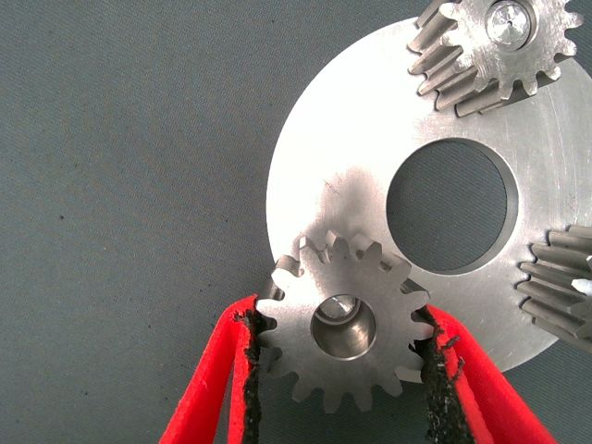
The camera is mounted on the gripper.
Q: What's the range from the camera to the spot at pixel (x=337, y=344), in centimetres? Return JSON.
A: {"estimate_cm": 9}
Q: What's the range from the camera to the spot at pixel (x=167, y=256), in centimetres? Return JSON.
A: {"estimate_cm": 14}
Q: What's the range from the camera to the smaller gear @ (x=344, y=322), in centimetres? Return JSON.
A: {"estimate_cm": 9}
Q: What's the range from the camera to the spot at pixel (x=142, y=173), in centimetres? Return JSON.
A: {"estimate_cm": 13}
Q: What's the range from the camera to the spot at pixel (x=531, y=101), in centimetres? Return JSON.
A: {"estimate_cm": 13}
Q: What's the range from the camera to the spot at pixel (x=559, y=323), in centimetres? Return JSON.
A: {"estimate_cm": 12}
